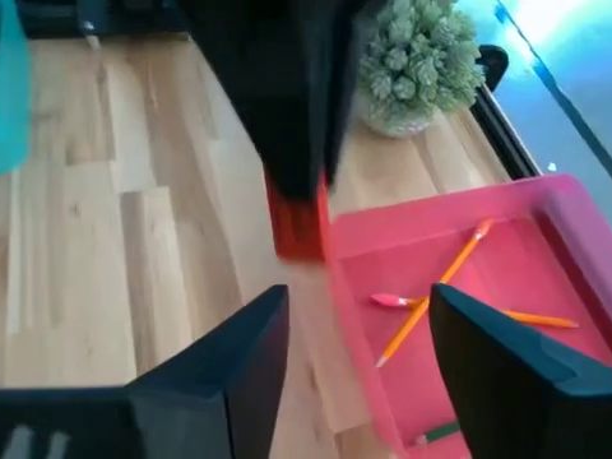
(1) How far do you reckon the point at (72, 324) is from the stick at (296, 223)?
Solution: Approximately 26.0 cm.
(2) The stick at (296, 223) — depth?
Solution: Maybe 15.1 cm.
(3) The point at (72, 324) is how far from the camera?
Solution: Its depth is about 32.6 cm.
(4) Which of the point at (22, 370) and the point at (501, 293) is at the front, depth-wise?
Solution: I'd say the point at (22, 370).
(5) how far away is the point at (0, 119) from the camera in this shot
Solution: The point at (0, 119) sits about 34.4 cm away.
